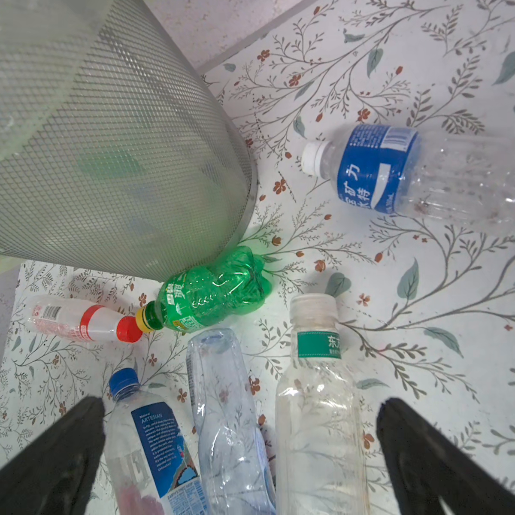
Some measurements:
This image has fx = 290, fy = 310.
**Question:** If the camera image is displayed rotated a half-turn, which side, left or right, would the red cap at (130, 333) be on relative to the green bottle at (222, 288)?
(A) right
(B) left
**Answer:** (A) right

**Question:** Panning a tight window horizontally from the green bottle at (222, 288) toward the red cap at (130, 333): is that a pan to the right or left?
(A) right
(B) left
**Answer:** (B) left

